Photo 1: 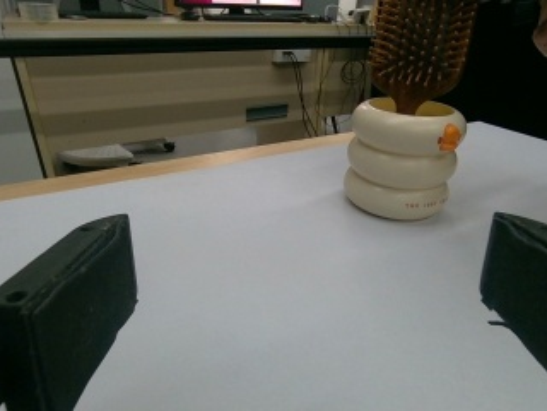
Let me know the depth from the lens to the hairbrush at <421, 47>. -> ~32.2 centimeters
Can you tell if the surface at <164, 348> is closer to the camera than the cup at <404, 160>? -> Yep
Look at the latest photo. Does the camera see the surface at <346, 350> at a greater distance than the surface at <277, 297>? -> Nope
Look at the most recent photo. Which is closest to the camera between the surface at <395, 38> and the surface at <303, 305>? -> The surface at <303, 305>
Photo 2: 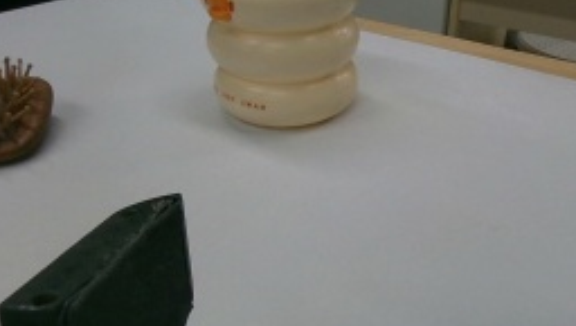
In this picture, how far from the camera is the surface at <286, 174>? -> ~29.2 centimeters
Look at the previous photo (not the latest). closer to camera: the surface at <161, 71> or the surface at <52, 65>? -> The surface at <52, 65>
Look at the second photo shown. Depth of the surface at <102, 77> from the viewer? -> ~43.4 centimeters
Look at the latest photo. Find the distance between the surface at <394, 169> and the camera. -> ~28.9 centimeters
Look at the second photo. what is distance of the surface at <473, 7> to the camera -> ~144.4 centimeters
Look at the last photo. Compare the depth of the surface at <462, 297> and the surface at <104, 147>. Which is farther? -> The surface at <104, 147>
